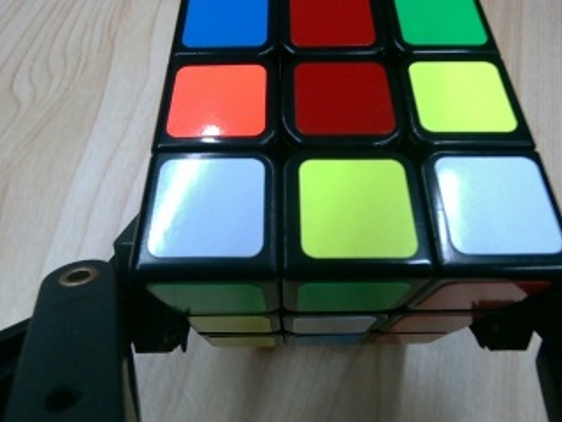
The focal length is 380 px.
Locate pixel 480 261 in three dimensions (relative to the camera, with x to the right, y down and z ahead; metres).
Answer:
(0.029, 0.007, 0.054)

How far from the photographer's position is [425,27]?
7.2cm

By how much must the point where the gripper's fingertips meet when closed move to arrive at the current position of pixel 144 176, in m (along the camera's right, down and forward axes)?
(-0.063, -0.014, 0.028)

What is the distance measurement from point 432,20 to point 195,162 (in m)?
0.054

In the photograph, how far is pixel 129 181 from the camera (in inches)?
5.44

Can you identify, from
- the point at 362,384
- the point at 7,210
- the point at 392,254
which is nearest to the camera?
the point at 392,254

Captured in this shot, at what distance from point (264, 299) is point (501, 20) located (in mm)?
187

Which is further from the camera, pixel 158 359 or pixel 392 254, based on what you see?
pixel 158 359

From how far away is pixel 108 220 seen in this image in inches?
5.18

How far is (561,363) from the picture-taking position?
6.2 centimetres

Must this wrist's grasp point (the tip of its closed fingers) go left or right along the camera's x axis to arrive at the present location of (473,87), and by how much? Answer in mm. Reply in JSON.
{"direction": "right", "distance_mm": 21}

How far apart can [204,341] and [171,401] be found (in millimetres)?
18

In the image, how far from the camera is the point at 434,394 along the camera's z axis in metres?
0.106

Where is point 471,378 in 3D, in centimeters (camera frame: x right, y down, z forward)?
(5.5, 4.8, 10.7)

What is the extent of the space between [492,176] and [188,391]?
95 millimetres

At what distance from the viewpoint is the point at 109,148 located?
14.5cm

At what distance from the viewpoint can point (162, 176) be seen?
6.1cm

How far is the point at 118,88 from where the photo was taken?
0.158 m

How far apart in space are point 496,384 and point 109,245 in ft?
0.413

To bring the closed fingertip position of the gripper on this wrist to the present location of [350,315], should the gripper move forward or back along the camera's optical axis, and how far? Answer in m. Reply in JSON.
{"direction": "back", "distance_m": 0.039}

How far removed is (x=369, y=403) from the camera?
4.15 inches

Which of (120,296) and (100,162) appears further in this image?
(100,162)

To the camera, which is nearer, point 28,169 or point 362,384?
point 362,384

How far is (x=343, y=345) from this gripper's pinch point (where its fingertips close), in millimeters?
38

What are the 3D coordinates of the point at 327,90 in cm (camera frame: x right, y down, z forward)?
(0.8, -2.1, 6.8)

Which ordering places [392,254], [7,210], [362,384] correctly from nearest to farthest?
[392,254] → [362,384] → [7,210]

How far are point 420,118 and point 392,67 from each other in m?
0.013
